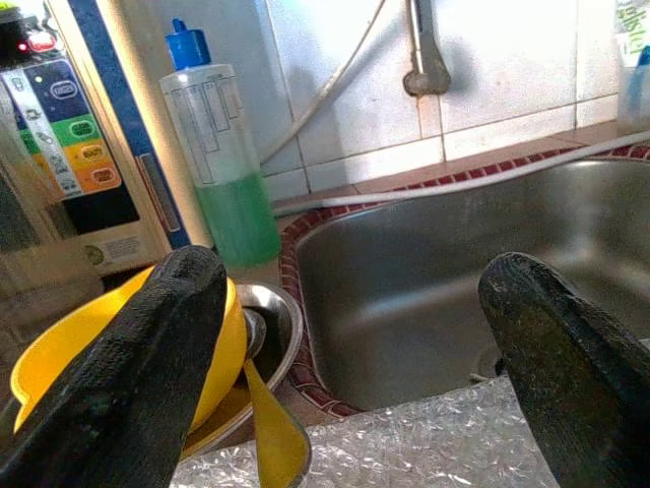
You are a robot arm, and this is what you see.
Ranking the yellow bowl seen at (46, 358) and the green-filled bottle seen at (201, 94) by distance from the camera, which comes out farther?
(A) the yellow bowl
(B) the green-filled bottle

B

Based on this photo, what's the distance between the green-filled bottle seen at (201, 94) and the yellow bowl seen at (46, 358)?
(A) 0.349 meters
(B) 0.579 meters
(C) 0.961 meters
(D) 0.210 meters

D

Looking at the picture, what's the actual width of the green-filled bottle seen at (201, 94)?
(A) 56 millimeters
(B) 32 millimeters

A

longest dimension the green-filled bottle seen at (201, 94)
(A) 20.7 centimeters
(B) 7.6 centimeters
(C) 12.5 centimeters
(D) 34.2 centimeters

A

